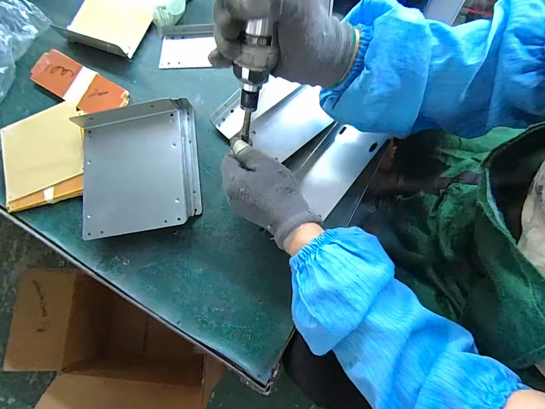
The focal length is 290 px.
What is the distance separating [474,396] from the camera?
20.2 cm

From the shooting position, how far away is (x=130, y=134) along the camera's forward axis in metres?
0.401

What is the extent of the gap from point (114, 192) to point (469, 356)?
1.371ft

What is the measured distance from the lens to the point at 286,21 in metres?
0.219

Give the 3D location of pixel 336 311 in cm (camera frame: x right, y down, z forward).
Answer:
(5.5, 9.1, 25.1)

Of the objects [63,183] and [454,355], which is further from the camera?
[63,183]

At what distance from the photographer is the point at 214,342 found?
13.94 inches

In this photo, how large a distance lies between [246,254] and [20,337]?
900 mm

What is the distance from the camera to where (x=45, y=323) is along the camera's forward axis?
2.953 ft

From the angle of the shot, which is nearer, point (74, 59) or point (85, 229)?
point (85, 229)

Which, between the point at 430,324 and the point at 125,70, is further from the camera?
the point at 125,70

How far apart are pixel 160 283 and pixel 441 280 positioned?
14.41 inches

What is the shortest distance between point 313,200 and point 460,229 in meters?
0.207

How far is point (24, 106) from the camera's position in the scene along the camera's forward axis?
46.0 cm

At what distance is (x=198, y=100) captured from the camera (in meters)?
0.435

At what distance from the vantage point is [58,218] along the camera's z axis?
419mm

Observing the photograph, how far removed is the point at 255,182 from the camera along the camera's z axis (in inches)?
11.53

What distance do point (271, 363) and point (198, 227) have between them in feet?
0.623

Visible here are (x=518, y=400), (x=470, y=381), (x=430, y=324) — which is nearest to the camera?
(x=518, y=400)

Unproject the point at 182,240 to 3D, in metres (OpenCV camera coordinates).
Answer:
(-0.119, 0.048, 0.392)

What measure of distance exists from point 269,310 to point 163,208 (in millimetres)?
185

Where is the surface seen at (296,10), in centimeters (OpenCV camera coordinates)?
(1.7, -14.1, 21.3)

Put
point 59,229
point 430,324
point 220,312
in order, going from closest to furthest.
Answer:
1. point 430,324
2. point 220,312
3. point 59,229
